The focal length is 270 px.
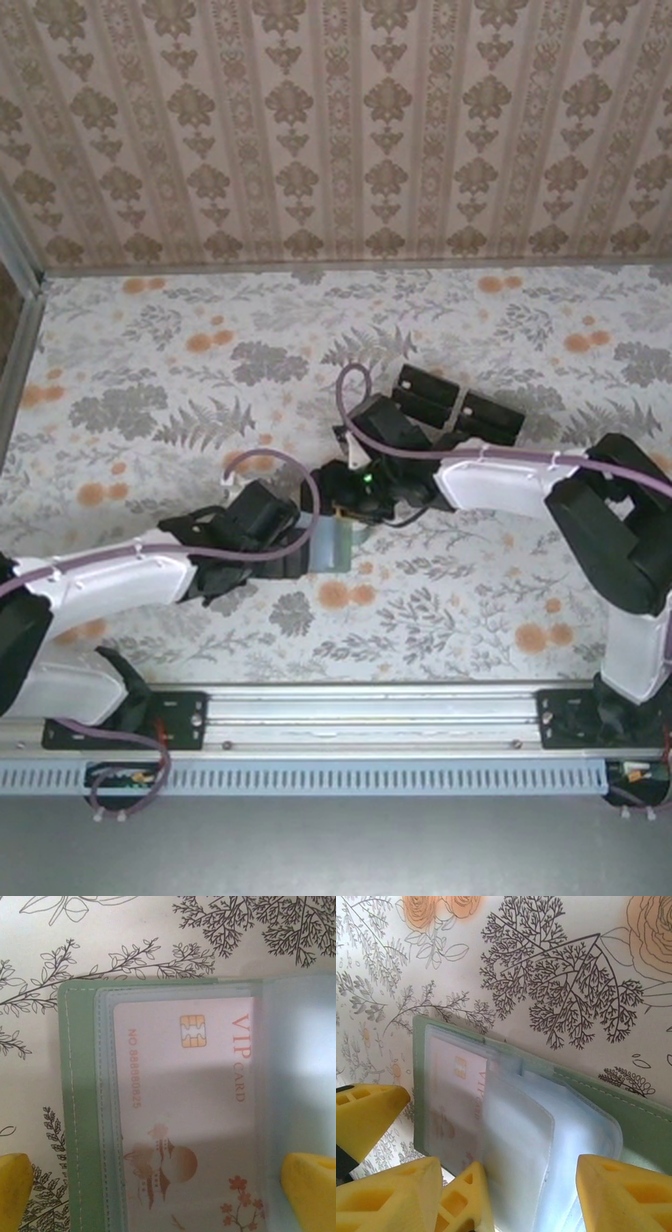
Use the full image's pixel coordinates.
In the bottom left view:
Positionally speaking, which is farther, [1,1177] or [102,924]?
[102,924]

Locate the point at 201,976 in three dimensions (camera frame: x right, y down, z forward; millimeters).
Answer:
(13, -34, 107)

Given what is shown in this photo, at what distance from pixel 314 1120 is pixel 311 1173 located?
0.018m

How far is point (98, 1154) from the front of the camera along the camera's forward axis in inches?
3.67

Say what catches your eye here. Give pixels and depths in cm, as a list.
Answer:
- card holder [79, 1106]: 9.4 cm
- credit card [179, 1106]: 9.5 cm

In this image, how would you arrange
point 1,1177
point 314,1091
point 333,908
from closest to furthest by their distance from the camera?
1. point 1,1177
2. point 314,1091
3. point 333,908

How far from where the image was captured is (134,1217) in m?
0.093

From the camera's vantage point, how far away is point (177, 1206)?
0.306ft

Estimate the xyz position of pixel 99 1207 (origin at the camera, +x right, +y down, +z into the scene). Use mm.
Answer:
(-24, 49, 93)

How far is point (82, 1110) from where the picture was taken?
0.307 ft

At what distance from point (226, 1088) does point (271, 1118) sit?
20 mm

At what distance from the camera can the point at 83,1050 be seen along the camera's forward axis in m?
0.094

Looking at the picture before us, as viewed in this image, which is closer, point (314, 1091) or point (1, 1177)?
point (1, 1177)

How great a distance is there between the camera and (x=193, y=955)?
108mm

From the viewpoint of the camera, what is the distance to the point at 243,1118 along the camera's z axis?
97mm

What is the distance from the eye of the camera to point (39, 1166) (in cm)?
9.9

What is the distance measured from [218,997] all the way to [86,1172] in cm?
7.7
